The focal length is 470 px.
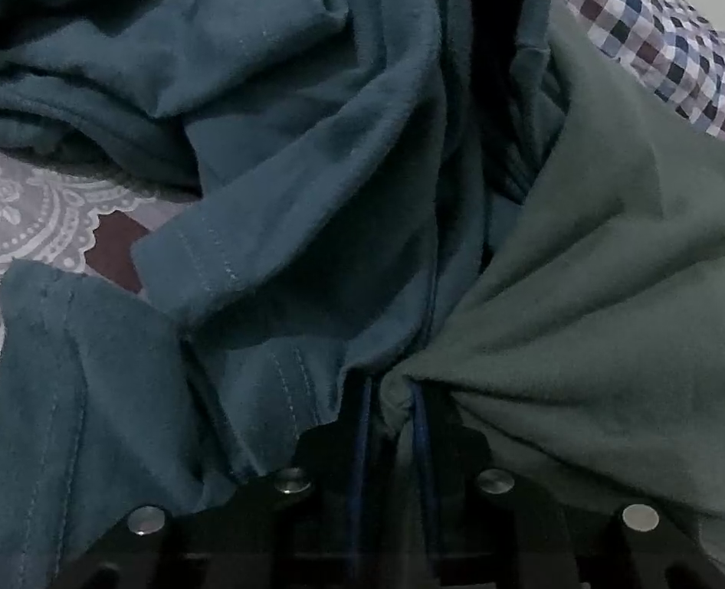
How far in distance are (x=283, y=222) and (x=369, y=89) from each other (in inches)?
1.41

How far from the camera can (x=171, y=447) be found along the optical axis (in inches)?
3.35

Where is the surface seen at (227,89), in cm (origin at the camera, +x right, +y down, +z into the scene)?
(-3.6, -5.3, 11.3)

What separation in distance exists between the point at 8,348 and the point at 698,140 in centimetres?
25.7

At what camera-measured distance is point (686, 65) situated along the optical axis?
45.8 cm

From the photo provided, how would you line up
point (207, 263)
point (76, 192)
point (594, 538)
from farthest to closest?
point (76, 192) > point (207, 263) > point (594, 538)

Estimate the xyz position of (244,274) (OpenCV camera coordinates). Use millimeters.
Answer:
(-26, -4, 101)

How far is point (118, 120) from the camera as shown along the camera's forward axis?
115mm

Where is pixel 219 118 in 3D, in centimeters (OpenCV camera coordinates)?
(-3.9, -4.7, 11.8)

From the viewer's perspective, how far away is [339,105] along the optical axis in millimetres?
107

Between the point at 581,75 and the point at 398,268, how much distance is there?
9.0 cm

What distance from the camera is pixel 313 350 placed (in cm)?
11.4

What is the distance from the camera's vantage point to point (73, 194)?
0.393ft

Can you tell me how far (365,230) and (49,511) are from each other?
9.6 centimetres

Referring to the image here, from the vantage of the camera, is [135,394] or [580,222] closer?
[135,394]

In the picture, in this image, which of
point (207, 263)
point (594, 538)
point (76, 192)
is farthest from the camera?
point (76, 192)

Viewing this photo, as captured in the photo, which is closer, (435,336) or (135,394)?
(135,394)

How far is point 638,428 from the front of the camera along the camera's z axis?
0.11 m

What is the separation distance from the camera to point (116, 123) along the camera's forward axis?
116 millimetres

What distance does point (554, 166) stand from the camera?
13.0cm

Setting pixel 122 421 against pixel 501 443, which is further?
pixel 501 443

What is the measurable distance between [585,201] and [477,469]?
8.8 cm

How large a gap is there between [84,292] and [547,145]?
131 millimetres
